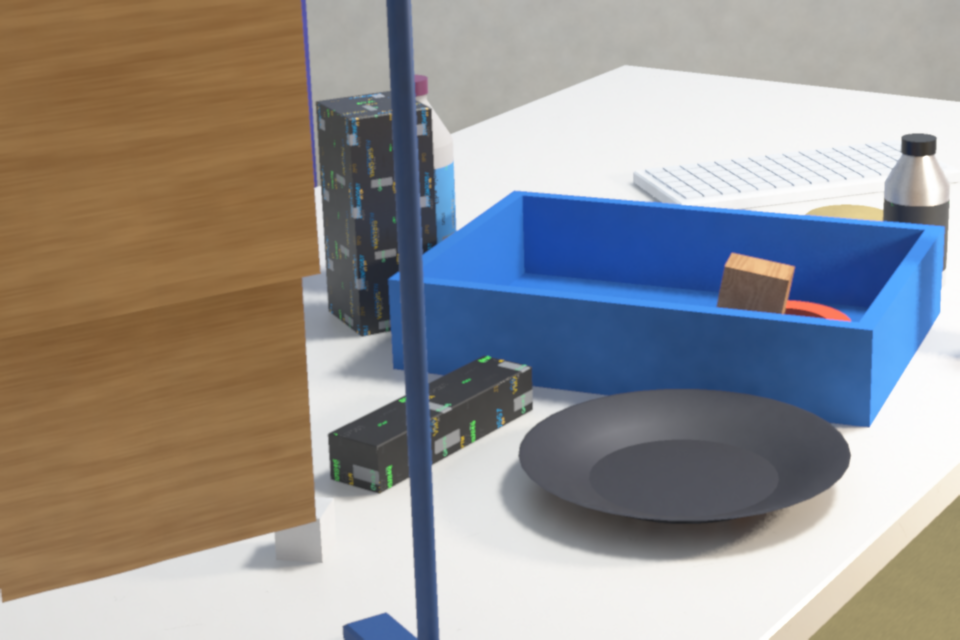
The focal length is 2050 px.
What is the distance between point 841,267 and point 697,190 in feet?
1.062

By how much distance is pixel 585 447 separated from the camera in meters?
1.439

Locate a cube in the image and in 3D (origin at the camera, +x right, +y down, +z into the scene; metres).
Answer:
(755,285), at (0.210, -0.026, 1.565)

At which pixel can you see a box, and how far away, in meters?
(366, 204), 1.659 meters

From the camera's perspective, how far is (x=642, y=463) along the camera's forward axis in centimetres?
142.1

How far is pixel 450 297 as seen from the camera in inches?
62.18

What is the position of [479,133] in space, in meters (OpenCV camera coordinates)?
(-0.001, -0.210, 2.314)

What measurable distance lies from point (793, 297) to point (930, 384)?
8.21 inches

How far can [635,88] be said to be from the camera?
249.4 cm

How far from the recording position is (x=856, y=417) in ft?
4.852

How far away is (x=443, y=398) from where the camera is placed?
4.800ft

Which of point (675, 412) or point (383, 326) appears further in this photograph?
point (383, 326)

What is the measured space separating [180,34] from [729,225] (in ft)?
2.826

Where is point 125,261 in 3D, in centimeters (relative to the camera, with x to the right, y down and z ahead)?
(-16.7, -2.8, 96.7)

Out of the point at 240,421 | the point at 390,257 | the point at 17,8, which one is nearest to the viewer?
the point at 17,8

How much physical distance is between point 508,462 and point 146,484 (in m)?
0.450

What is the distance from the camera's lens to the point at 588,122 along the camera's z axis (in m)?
2.344

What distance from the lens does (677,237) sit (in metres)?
1.759

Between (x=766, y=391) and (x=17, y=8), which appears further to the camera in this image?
(x=766, y=391)
